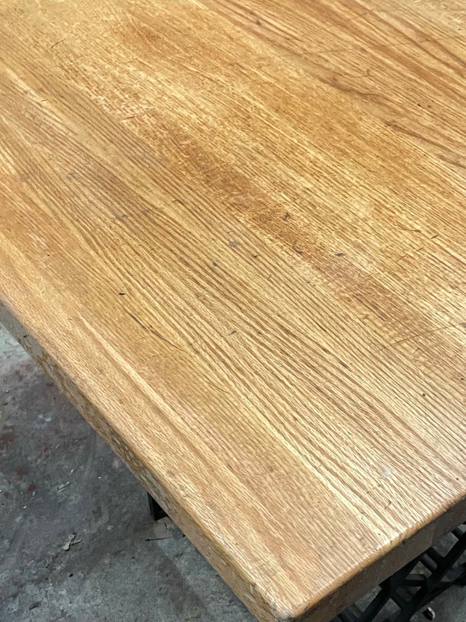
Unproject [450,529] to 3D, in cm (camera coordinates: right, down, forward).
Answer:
(17, 17, 65)

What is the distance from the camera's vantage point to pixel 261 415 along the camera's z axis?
689 mm

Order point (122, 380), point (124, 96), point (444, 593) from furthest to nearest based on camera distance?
point (444, 593) > point (124, 96) > point (122, 380)

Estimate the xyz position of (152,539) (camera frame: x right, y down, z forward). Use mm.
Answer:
(-146, 415, 1542)

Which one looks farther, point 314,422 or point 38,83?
point 38,83

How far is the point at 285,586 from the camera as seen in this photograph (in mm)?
573

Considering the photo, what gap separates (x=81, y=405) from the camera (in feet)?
2.41

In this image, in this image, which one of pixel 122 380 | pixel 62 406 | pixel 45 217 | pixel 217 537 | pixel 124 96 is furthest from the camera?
pixel 62 406

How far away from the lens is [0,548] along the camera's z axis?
1.54 metres

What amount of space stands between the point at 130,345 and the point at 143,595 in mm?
844

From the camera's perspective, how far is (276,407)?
696 millimetres

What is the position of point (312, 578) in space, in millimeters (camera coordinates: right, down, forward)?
(55, 186, 576)

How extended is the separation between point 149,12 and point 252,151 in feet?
1.16

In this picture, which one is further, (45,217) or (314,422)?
(45,217)

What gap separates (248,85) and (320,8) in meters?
0.23

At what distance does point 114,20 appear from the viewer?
3.94 ft

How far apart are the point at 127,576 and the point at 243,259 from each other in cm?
85

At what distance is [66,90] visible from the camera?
107 centimetres

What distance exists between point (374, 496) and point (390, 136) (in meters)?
0.51

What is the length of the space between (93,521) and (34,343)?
88 centimetres

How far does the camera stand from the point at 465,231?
2.84 ft

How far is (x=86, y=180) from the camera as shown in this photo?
937 mm

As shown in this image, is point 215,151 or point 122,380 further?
point 215,151
